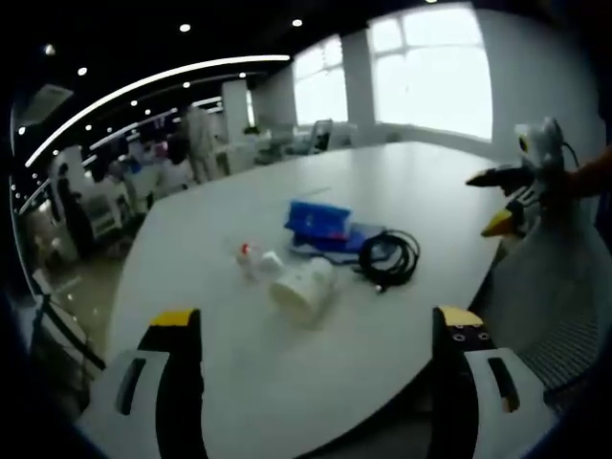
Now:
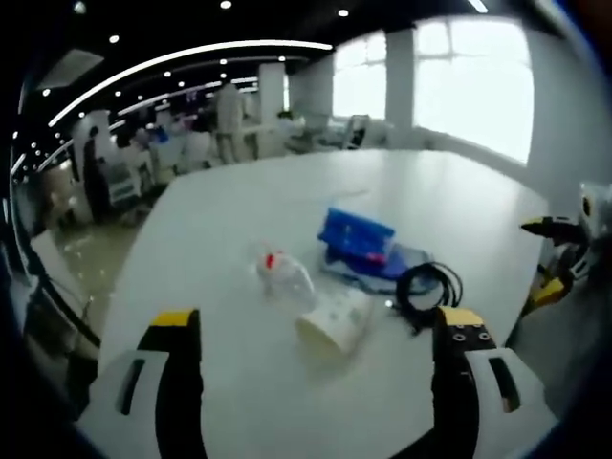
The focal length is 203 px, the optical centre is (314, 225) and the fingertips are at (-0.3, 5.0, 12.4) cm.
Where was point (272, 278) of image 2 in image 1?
[251, 265]
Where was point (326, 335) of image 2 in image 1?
[294, 292]
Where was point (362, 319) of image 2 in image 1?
[327, 280]
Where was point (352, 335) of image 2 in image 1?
[319, 293]
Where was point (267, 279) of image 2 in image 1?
[246, 267]
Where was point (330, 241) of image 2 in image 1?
[295, 228]
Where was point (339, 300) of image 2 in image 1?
[304, 267]
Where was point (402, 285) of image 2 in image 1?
[363, 254]
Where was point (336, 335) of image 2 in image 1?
[303, 291]
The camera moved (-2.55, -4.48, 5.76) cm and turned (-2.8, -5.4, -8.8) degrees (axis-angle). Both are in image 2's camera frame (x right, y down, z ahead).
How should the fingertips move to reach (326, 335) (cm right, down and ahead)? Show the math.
Same point in image 1: (294, 292)
Lens distortion: too large to triangulate
Estimated depth ≈ 18.3 cm
Right of the camera ≈ 1.3 cm
Down from the camera ≈ 11.0 cm
From the fingertips = (right, down, depth) − fingertips = (1.3, 11.0, 18.3) − (-0.3, 5.0, 12.4) = (1.6, 6.0, 5.9) cm
Would the fingertips close on that exact spot? no
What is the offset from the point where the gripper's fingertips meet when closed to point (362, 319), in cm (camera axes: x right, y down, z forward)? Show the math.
Same point in image 1: (327, 280)
Lens distortion: too large to triangulate
Estimated depth ≈ 21.5 cm
Right of the camera ≈ 5.7 cm
Down from the camera ≈ 11.0 cm
From the fingertips = (right, down, depth) − fingertips = (5.7, 11.0, 21.5) − (-0.3, 5.0, 12.4) = (6.0, 6.0, 9.1) cm
Would the fingertips close on that exact spot? no
